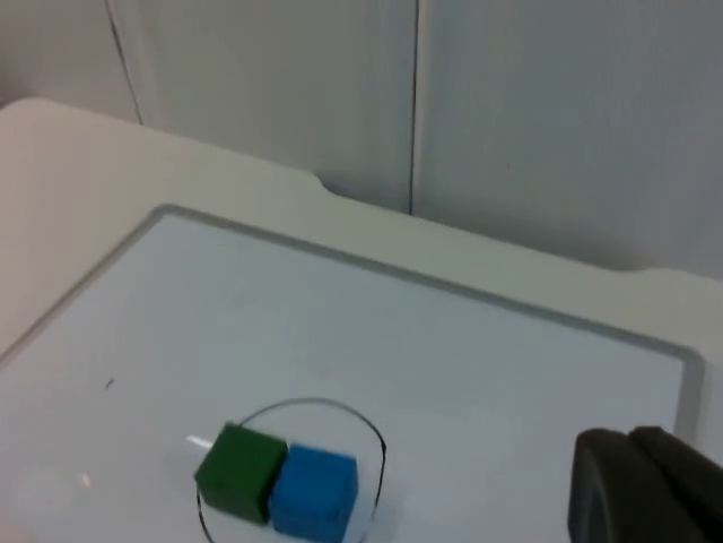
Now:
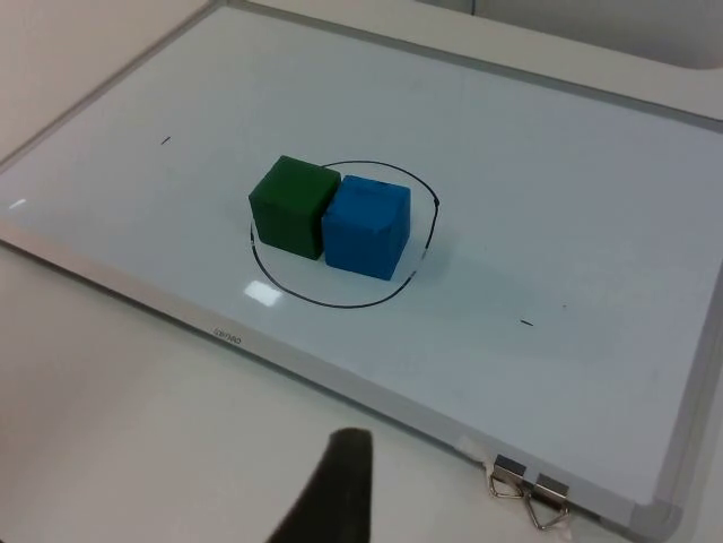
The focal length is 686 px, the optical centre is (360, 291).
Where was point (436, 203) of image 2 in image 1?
[383, 448]
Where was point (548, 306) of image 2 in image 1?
out of view
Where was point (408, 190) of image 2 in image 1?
[353, 461]
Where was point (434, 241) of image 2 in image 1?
[382, 497]
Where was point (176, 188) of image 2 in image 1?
[122, 440]
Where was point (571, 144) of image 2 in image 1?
[508, 372]
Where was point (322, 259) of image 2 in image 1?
[270, 525]
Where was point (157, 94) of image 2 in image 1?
[102, 323]
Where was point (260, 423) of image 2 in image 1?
out of view
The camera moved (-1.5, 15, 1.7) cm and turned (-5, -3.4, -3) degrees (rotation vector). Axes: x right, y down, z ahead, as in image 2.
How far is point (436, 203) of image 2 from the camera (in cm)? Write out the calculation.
In image 1: (383, 448)
Lens distortion: small
Corrected for the turn = (383, 448) rotated by (5, 3.4, 3) degrees = (417, 389)
Disparity in y = 389 − 203 = 186 px
Pixels from centre = 389 − 291 = 98 px
Depth = (focal length × move down − pixels from centre × move ahead) / disparity = (686 × 15 − 98 × 1.7) / 186 = (10290 − 166.6) / 186 = 10123.4 / 186 = 54.4 cm
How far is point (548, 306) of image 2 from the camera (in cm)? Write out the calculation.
In image 1: out of view, so can't triangulate
Estimated depth ≈ 47.6 cm
